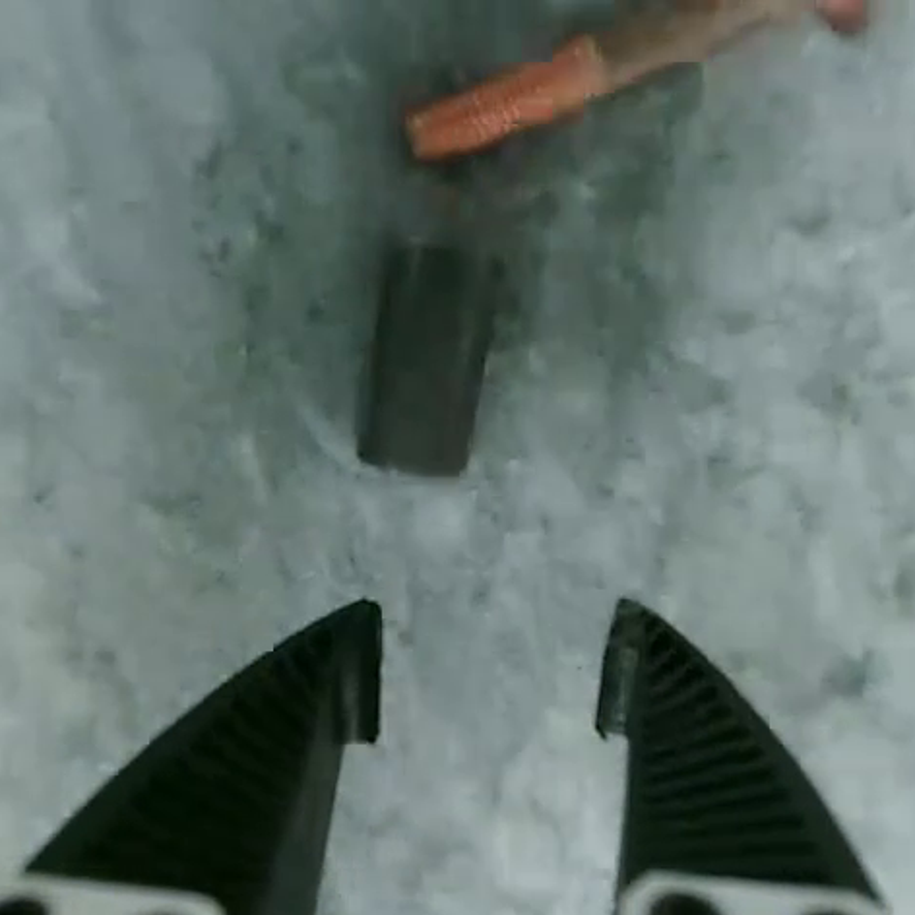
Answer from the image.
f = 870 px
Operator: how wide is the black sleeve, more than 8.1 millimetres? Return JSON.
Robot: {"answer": true}
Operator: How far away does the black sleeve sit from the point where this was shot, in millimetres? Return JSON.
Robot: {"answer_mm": 131}
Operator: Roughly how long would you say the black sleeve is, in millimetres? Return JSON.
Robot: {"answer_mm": 35}
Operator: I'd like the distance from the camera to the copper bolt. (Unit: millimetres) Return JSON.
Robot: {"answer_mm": 128}
